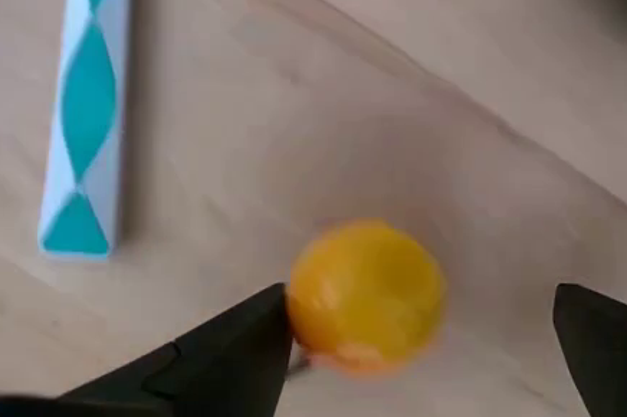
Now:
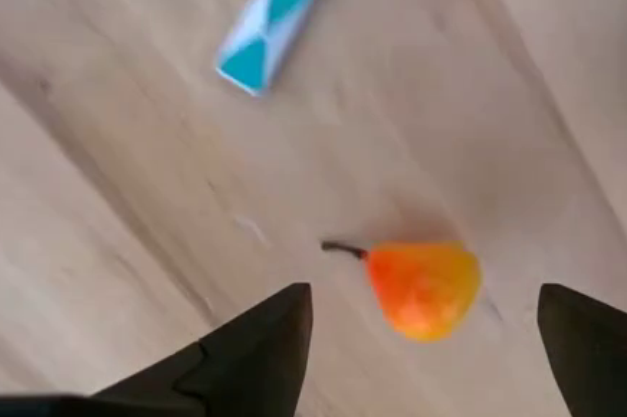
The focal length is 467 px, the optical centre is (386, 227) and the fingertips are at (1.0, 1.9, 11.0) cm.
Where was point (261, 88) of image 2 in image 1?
[108, 249]
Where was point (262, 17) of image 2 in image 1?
[69, 168]
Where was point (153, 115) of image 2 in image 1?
[14, 329]
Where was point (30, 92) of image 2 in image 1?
out of view
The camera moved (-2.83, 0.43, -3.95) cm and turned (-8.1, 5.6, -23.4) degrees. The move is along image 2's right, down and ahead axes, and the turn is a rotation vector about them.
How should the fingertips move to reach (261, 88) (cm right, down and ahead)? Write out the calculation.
Same point in image 1: (108, 249)
Lens distortion: small
Without the rotation = (108, 249) rotated by (8.1, -5.6, 23.4) degrees = (66, 52)
Disparity in x = 66 - 261 = -195 px
Pixels from centre = 66 - 386 = -320 px
Depth = (focal length * move right - pixels from centre * move ahead) / disparity = (467 * (-2.83) - (-320) * (-3.95)) / (-195) = (-1321.61 - 1264) / (-195) = -2585.61 / (-195) = 13.3 cm
Right of the camera = (x - centre x) * depth / focal length = (261 - 386) * 13.3 / 467 = -3.6 cm
Down from the camera = (y - centre y) * depth / focal length = (88 - 227) * 13.3 / 467 = -4.0 cm
From the fingertips = (right, down, depth) - fingertips = (-3.6, -4.0, 13.3) - (1.0, 1.9, 11.0) = (-4.6, -5.9, 2.3) cm
Between the fingers? no
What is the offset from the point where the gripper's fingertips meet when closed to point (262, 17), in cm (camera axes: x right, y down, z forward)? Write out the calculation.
Same point in image 1: (69, 168)
Lens distortion: small
Without the rotation = (69, 168) rotated by (8.1, -5.6, 23.4) degrees = (52, -54)
Disparity in x = 52 - 262 = -210 px
Pixels from centre = 52 - 386 = -334 px
Depth = (focal length * move right - pixels from centre * move ahead) / disparity = (467 * (-2.83) - (-334) * (-3.95)) / (-210) = (-1321.61 - 1319.3) / (-210) = -2640.91 / (-210) = 12.6 cm
Right of the camera = (x - centre x) * depth / focal length = (262 - 386) * 12.6 / 467 = -3.3 cm
Down from the camera = (y - centre y) * depth / focal length = (17 - 227) * 12.6 / 467 = -5.7 cm
From the fingertips = (right, down, depth) - fingertips = (-3.3, -5.7, 12.6) - (1.0, 1.9, 11.0) = (-4.3, -7.6, 1.6) cm
Between the fingers? no
